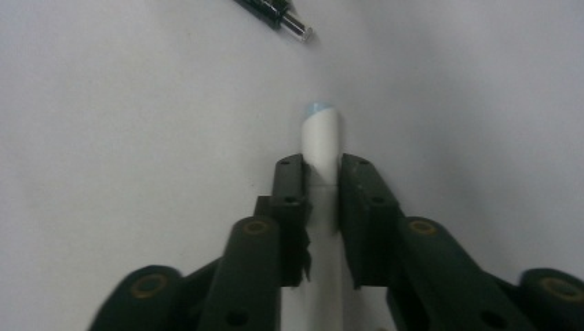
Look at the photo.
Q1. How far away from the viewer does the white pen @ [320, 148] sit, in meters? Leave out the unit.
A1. 0.091

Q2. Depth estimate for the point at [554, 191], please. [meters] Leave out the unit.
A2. 0.110

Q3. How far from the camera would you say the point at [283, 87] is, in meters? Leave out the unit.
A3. 0.112

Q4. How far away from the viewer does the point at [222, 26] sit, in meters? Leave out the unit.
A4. 0.113

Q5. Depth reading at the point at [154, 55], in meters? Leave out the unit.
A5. 0.113

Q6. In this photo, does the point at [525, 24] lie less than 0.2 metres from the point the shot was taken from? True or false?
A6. True

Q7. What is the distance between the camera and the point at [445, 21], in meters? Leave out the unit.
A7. 0.112

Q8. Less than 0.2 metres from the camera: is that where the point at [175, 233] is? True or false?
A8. True

